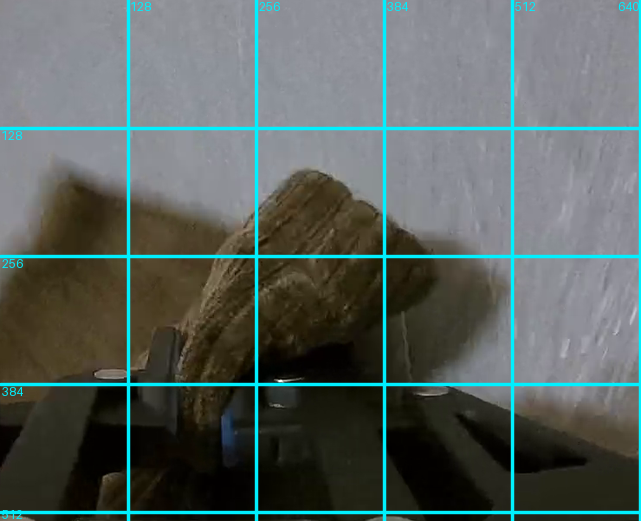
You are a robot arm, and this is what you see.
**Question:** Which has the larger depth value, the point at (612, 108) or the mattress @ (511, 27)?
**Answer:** mattress @ (511, 27)

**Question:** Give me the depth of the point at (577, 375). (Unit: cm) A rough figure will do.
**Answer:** 16

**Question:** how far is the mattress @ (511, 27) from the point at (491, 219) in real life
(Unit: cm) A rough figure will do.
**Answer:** 9

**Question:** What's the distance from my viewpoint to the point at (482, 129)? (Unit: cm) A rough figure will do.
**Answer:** 22

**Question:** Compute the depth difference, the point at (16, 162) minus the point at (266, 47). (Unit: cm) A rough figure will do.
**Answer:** 8

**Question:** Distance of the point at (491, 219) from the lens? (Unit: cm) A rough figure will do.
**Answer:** 20

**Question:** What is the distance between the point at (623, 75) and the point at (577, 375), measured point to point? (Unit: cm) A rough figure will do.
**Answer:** 10

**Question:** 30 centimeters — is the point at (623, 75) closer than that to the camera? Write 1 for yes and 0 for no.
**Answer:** 1

